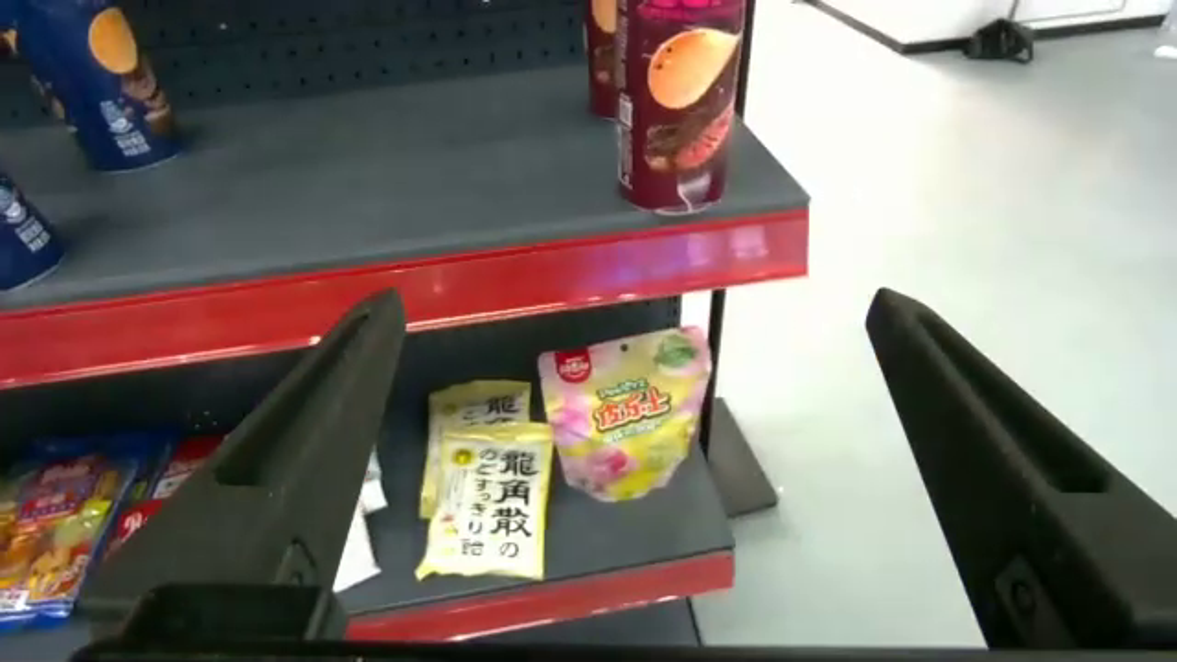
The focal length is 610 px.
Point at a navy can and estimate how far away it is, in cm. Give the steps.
Position in the image: (70, 35)
Edges: (46, 102), (138, 48)
Apparent size = sqrt((138 - 46)^2 + (102 - 48)^2) = 107 px
True size: about 7.0 cm
Depth = focal length * true size / apparent size = 610 * 7.0 / 107 = 39.9 cm
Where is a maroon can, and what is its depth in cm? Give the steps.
Position in the image: (681, 35)
Edges: (618, 106), (732, 106)
Apparent size = 732 - 618 = 114 px
True size: about 5.9 cm
Depth = focal length * true size / apparent size = 610 * 5.9 / 114 = 31.6 cm
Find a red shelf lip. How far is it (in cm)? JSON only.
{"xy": [227, 320], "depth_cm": 32.7}
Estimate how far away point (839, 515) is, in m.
1.209
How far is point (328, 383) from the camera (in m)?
0.096
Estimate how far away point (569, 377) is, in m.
0.588
